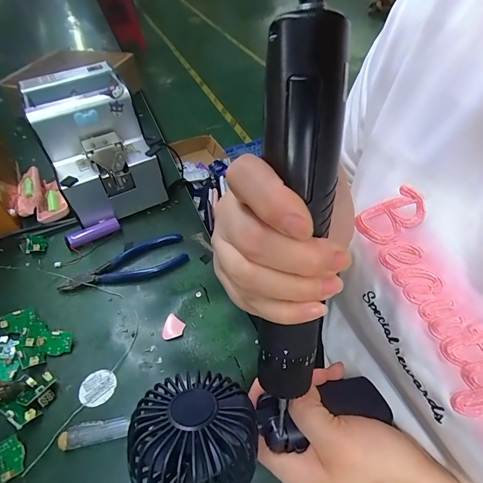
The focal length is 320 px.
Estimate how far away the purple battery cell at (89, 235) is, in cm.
43.9
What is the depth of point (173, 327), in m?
0.342
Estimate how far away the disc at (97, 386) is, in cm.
30.9
